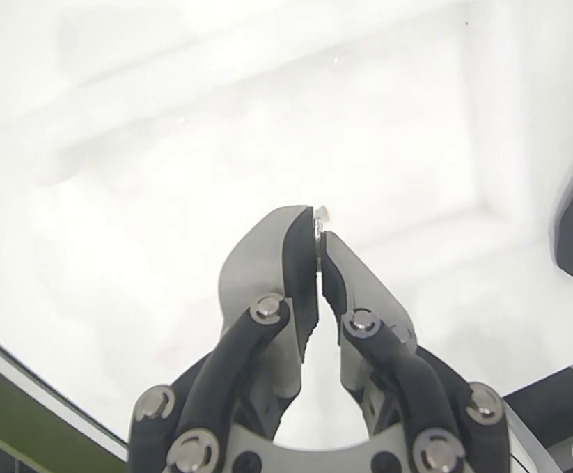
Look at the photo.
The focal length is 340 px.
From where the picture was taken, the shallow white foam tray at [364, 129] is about 19.6 cm away.
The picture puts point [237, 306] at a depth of 10.3 cm.
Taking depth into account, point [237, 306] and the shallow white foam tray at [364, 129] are 14.1 cm apart.
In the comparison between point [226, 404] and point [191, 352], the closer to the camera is point [226, 404].
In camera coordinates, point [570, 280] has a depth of 26.4 cm.
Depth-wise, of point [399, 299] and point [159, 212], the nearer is point [159, 212].
